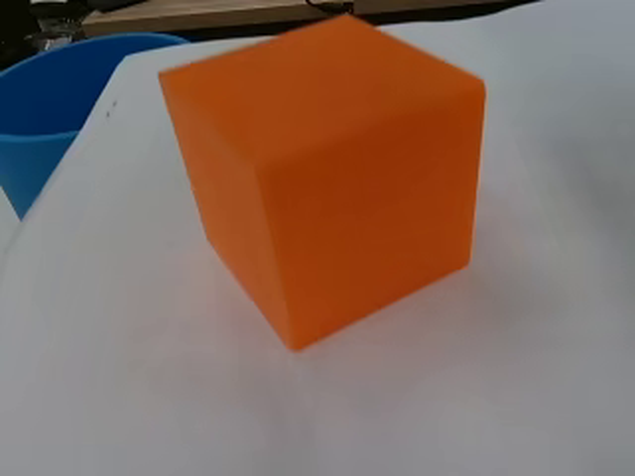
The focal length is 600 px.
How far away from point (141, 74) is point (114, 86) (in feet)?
0.042

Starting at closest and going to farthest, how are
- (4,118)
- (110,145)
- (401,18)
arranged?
(110,145)
(4,118)
(401,18)

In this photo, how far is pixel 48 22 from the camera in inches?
65.15

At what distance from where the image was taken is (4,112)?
1.477ft

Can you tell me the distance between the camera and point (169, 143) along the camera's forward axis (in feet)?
0.676

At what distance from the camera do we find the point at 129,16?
116.4cm

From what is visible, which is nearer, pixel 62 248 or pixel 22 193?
pixel 62 248

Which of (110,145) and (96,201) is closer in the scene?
(96,201)

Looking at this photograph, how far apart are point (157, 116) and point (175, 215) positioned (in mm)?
60

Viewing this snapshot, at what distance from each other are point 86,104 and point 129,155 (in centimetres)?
34.1

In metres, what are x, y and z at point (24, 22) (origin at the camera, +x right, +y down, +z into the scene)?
(-0.745, -0.544, 1.530)

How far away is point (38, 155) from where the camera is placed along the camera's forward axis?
371 millimetres

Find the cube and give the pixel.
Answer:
(326, 173)

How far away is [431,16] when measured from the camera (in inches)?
44.04

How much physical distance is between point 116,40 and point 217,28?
71.5 cm

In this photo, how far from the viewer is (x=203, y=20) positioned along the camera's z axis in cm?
114.5

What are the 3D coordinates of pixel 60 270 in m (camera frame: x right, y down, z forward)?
(-0.070, 0.009, 0.164)

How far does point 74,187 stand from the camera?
192 mm
